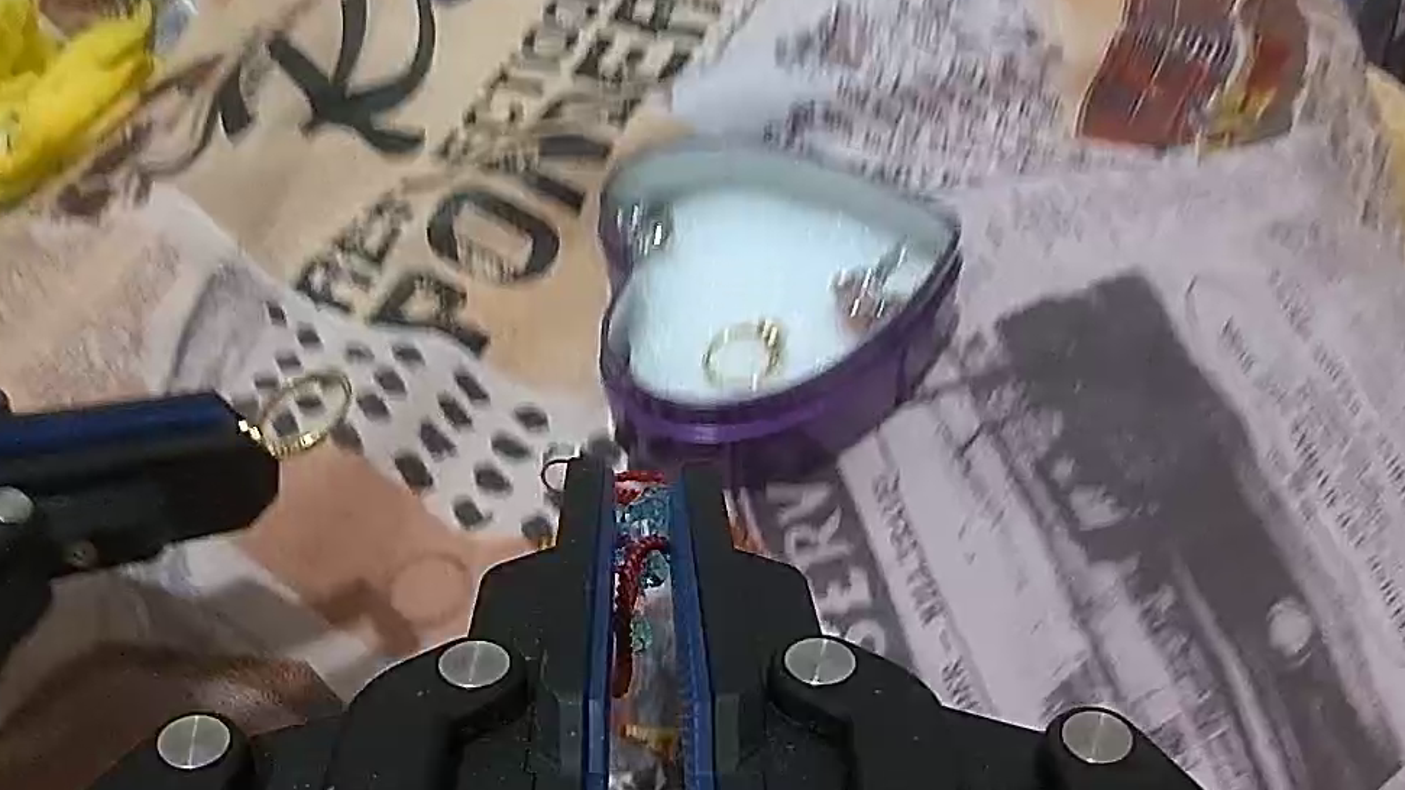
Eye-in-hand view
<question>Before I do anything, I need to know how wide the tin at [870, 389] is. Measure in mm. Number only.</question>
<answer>84</answer>
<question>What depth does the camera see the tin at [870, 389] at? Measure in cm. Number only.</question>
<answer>21.0</answer>
